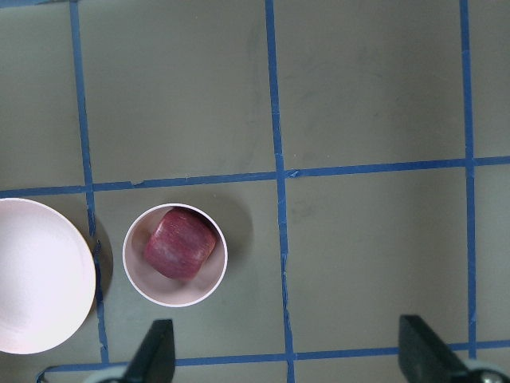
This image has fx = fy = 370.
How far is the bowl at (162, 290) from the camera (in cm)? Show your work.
Real size ≈ 11.9 cm
Edge pixels: (123, 255), (227, 255)
Apparent size = 227 − 123 = 104 px
Depth = focal length × real size ÷ apparent size = 370 × 11.9 ÷ 104 = 42.3 cm
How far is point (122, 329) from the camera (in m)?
0.484
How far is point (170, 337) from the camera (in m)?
0.142
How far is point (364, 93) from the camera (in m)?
0.453
